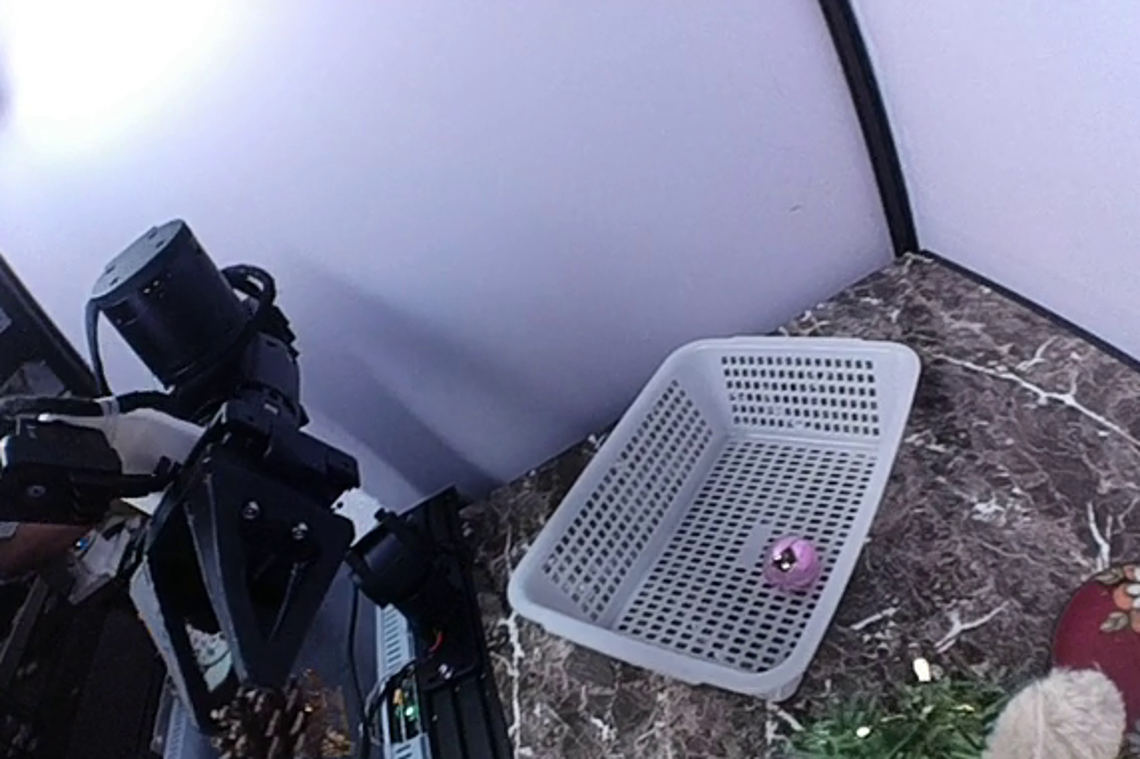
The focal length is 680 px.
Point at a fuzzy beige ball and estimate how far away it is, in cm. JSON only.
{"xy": [1083, 704], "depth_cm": 17.5}
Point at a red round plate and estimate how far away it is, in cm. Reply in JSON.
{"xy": [1109, 634], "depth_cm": 35.8}
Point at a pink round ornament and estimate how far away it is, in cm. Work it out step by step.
Position in the image: (790, 568)
Endpoints: (792, 536), (792, 590)
Span in pixels = 590 - 536 = 54 px
Actual span ≈ 4.3 cm
Distance = focal length · actual span / span in pixels = 680 · 4.3 / 54 = 54.1 cm
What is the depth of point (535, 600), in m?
0.557
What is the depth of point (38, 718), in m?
2.579
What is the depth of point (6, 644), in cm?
283.0
